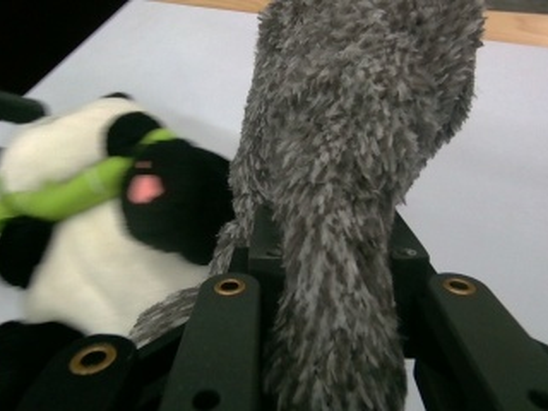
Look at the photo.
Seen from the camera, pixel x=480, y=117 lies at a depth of 0.273 metres.
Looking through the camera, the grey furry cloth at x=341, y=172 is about 0.075 metres away.
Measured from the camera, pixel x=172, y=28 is 0.488 metres away.
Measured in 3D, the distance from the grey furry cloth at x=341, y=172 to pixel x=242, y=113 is 0.299 metres.
